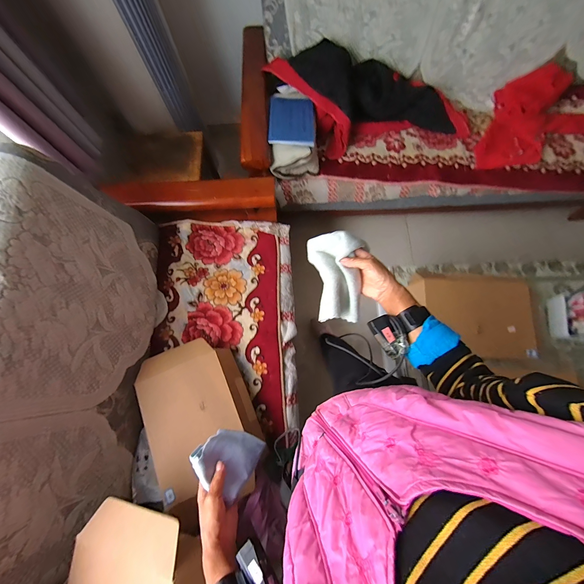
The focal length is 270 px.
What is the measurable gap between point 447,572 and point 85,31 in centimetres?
142.0

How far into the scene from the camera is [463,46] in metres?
1.133

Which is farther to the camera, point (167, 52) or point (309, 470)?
point (167, 52)

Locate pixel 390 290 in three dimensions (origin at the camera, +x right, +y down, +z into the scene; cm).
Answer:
(17.4, -0.3, 47.2)

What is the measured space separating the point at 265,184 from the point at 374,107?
67.0 centimetres

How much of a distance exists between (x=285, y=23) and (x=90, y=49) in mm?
697

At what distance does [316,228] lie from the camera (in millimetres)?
1588

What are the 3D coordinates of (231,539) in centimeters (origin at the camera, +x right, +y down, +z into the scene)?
(-9.7, 39.6, 42.7)

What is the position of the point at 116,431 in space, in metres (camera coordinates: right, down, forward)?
(-0.507, 0.404, 0.775)

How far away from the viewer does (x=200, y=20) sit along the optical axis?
49.61 inches

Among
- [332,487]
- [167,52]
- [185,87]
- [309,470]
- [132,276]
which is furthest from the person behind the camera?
[185,87]

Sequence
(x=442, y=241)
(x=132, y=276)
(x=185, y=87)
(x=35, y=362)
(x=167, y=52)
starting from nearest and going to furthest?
(x=35, y=362) → (x=132, y=276) → (x=167, y=52) → (x=185, y=87) → (x=442, y=241)

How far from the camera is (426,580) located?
166mm

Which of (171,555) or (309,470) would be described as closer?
(309,470)

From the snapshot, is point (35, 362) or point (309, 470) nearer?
point (309, 470)

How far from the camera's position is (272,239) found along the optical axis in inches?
42.73

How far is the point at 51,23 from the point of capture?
2.621 feet

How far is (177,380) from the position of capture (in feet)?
2.692

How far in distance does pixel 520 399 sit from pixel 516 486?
0.073 meters

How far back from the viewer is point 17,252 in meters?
0.616

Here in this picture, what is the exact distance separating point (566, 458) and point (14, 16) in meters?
1.412

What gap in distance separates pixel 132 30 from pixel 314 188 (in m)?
0.810

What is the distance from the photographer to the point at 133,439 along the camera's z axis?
82.2cm
